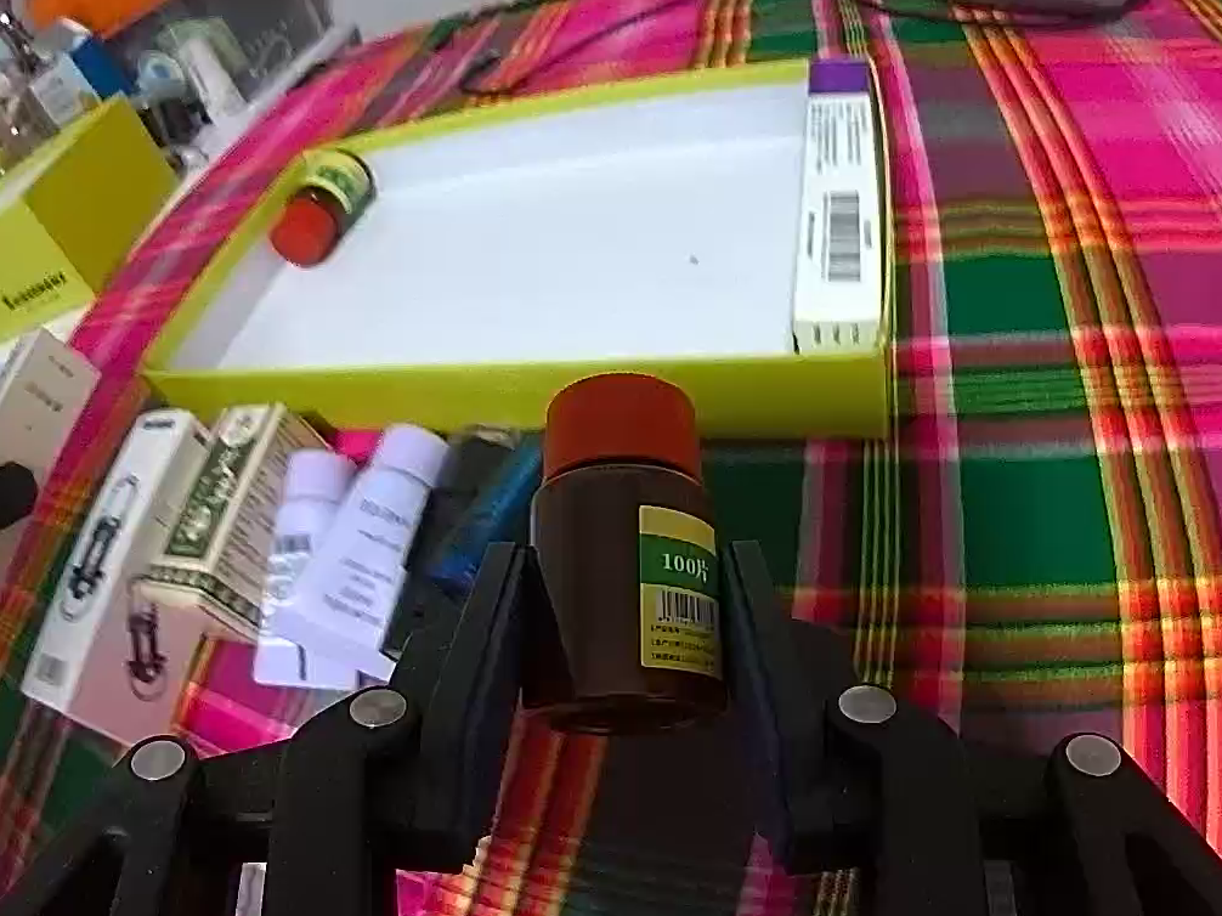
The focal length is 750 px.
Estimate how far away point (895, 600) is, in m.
0.156
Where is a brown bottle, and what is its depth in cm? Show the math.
Location: (626, 555)
Edge pixels: (535, 553), (718, 553)
Span in pixels = 718 − 535 = 183 px
Actual span ≈ 2.8 cm
Depth = focal length × actual span / span in pixels = 750 × 2.8 / 183 = 11.5 cm
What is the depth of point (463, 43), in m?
0.504
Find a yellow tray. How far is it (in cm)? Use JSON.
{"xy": [516, 385], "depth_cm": 20.0}
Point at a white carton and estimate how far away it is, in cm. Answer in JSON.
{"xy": [841, 215], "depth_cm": 19.0}
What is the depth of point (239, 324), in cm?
31.4
